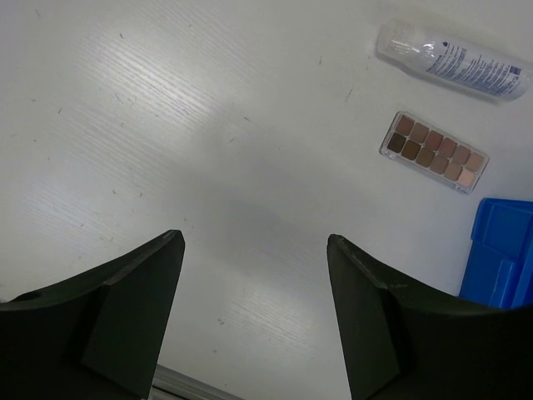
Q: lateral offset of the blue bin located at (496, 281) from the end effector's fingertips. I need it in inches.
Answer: 10.6in right
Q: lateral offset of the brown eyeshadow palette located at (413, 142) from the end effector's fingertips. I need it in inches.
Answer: 6.7in right
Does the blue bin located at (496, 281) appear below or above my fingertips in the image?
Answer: below
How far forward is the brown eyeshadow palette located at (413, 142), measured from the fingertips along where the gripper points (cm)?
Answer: 20.5cm
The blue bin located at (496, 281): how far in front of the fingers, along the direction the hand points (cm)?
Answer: 8.7cm
